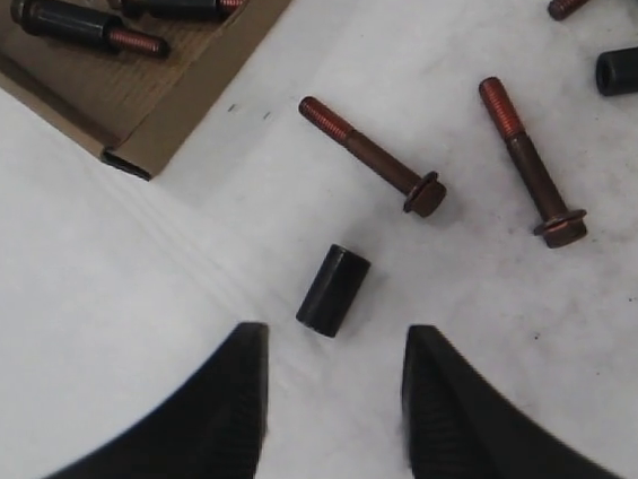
**How far from the camera would you say the sleeve at [334, 289] is? Give it in cm. No need to be exact. Tell me briefly.**
Approximately 22 cm.

**Estimate the real-world distance between the sleeve at [334, 289] and pixel [140, 269]. Give it in cm. No need to be exact. Tell me briefly.**
About 9 cm apart.

**is pixel [11, 23] nearer to camera compared to pixel [550, 341]
Answer yes or no.**
no

**Tell me the distance between the camera and pixel [140, 269]. Give it in cm. No need to be exact. Tell me briefly.**
Roughly 25 cm.

**How far from the camera would you say pixel [400, 456] is? Give it in cm. No need to be exact. Tell me briefly.**
22 cm from the camera.

**How far apart are pixel [11, 23] and pixel [400, 456] in real space, point to point? Give it in cm. No need to be exact. Tell me briefly.**
Approximately 27 cm.

